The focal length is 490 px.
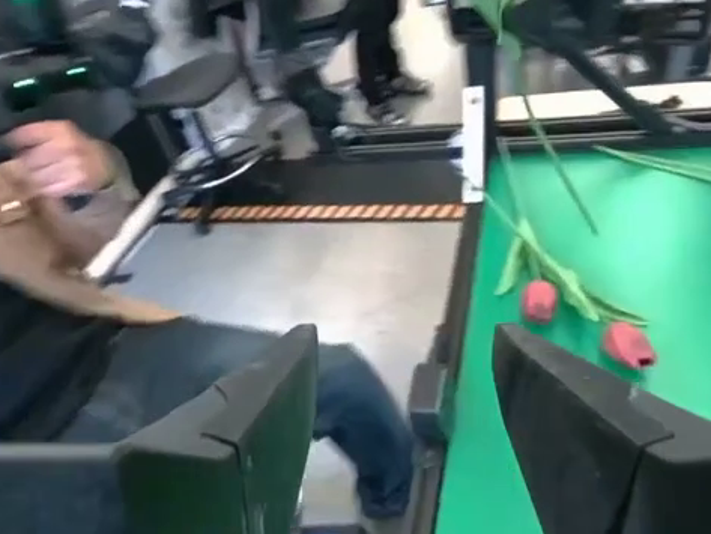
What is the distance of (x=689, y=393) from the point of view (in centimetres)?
38.4

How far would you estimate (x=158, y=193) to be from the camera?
2591 mm

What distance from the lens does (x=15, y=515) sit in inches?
1.37

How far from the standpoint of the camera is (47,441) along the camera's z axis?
0.58 m

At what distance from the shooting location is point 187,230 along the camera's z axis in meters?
2.36

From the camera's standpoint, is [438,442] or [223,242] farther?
[223,242]

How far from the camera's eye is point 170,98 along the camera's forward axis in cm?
212.3

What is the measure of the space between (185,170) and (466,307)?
95.49 inches

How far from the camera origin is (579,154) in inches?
25.81

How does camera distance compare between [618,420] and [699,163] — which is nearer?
[618,420]

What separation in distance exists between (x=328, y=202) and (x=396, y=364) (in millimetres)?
991

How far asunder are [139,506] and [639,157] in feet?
2.35

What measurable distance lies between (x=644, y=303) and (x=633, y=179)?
0.679ft

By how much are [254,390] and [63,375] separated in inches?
26.66

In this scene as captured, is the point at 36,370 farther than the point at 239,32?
No

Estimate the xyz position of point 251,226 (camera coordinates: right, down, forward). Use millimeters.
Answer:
(-479, -188, 2257)

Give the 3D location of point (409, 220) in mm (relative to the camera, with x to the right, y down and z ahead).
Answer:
(225, -193, 2008)

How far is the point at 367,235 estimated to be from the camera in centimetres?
199.8

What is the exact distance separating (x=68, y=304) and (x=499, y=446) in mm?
589

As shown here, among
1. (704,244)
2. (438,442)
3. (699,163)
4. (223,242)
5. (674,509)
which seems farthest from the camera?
(223,242)

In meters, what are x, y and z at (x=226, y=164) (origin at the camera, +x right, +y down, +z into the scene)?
(-0.663, -0.525, 2.500)

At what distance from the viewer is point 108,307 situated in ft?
2.47

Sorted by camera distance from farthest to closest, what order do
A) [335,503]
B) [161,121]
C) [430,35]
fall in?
[430,35] → [161,121] → [335,503]
